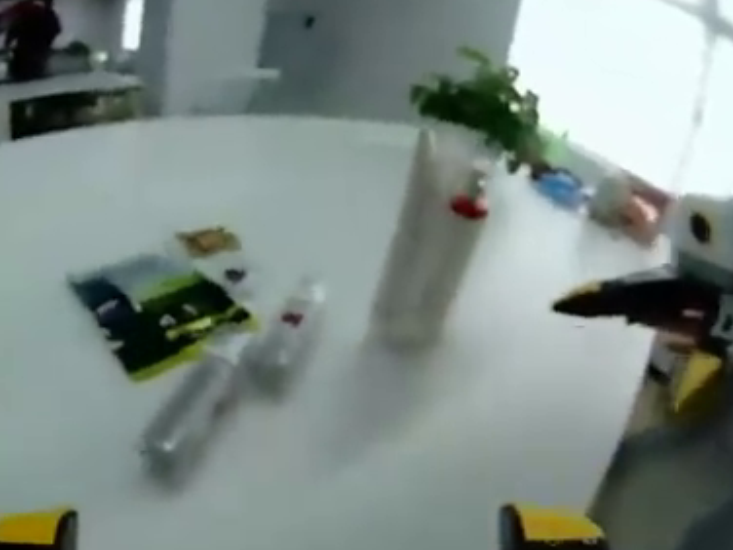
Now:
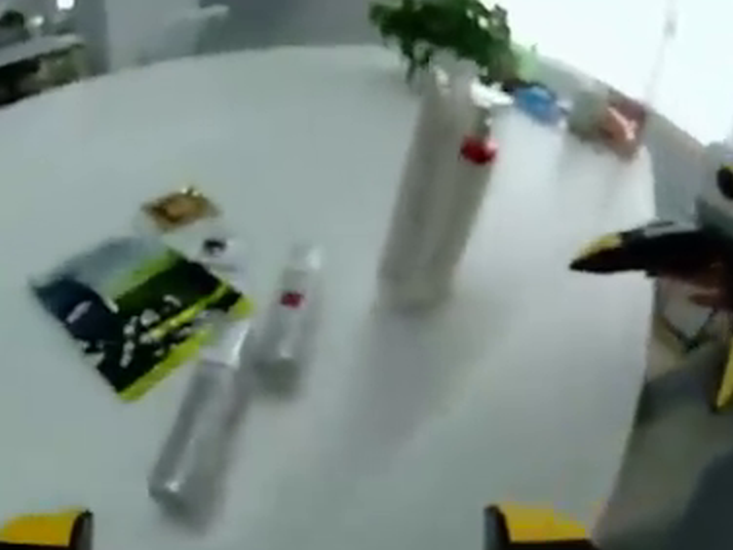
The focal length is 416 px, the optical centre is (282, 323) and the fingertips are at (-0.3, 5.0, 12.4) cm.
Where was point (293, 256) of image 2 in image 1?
[300, 286]
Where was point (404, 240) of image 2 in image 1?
[396, 281]
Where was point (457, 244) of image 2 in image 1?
[448, 291]
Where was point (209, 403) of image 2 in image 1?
[208, 388]
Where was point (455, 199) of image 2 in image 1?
[445, 250]
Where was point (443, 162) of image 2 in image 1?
[434, 215]
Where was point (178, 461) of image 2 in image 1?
[171, 426]
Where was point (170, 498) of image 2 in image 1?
[161, 459]
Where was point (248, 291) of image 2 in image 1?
[257, 312]
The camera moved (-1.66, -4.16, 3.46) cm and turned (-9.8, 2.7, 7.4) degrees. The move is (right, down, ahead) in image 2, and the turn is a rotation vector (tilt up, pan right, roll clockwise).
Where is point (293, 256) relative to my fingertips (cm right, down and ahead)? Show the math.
Same point in image 1: (300, 286)
Lens distortion: small
Corrected for the turn = (300, 286) rotated by (9.8, -2.7, -7.4) degrees = (271, 212)
Shift in y = 212 − 256 = -44 px
Pixels from centre = 212 − 323 = -111 px
Depth = (focal length × move down − pixels from centre × move ahead) ÷ shift = (416 × (-4.16) − (-111) × 3.46) ÷ (-44) = (-1730.56 − (-384.06)) ÷ (-44) = -1346.5 ÷ (-44) = 30.6 cm
Right of the camera = (x − centre x) × depth ÷ focal length = (293 − 282) × 30.6 ÷ 416 = 0.8 cm
Down from the camera = (y − centre y) × depth ÷ focal length = (256 − 323) × 30.6 ÷ 416 = -4.9 cm
Offset = (right, down, depth) − fingertips = (0.8, -4.9, 30.6) − (-0.3, 5.0, 12.4) = (1.1, -9.9, 18.2) cm
Would closing now pinch that exact spot? no
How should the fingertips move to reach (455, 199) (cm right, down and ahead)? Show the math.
Same point in image 1: (445, 250)
Lens distortion: too large to triangulate
Depth ≈ 27.3 cm
Right of the camera ≈ 12.5 cm
Down from the camera ≈ -9.0 cm
Offset = (right, down, depth) − fingertips = (12.5, -9.0, 27.3) − (-0.3, 5.0, 12.4) = (12.8, -14.0, 14.9) cm
Would closing now pinch that exact spot? no
